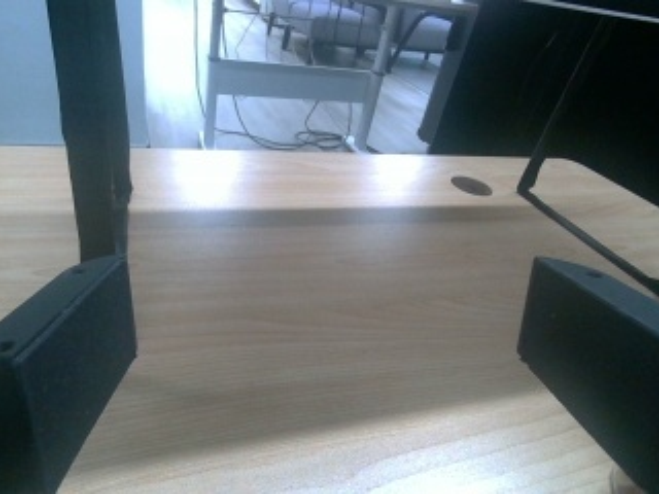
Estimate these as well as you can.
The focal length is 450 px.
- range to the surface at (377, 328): 26.7 cm
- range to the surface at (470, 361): 25.9 cm
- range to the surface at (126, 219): 30.4 cm
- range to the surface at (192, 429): 18.8 cm
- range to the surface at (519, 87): 143.4 cm
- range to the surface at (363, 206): 39.2 cm
